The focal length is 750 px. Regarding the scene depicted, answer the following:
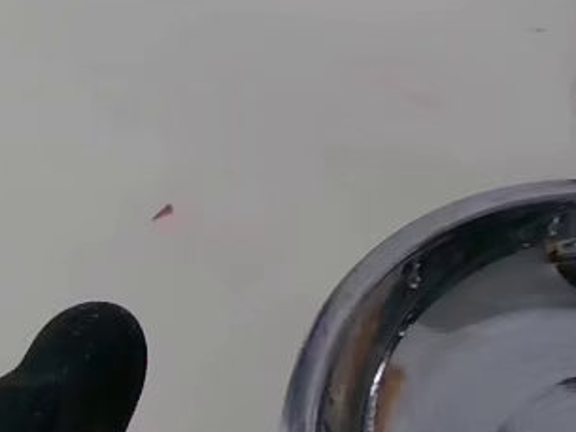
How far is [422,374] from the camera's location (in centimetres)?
15.1

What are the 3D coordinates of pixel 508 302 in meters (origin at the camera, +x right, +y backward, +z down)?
(0.051, -0.167, 0.020)

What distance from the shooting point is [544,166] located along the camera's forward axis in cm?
21.3

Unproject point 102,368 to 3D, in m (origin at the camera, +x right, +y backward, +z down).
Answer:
(-0.022, -0.086, 0.018)

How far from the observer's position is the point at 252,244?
0.19m

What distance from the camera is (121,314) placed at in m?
0.10

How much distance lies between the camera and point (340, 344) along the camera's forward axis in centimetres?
14.2

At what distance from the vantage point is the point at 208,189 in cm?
20.2

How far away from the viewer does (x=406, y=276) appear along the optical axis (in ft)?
0.52

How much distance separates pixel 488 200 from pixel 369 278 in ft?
0.12

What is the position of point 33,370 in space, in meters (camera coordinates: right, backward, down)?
(-0.028, -0.080, 0.017)

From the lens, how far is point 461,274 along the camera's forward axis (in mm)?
164

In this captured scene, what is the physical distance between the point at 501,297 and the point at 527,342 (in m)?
0.01

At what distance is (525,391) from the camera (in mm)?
155
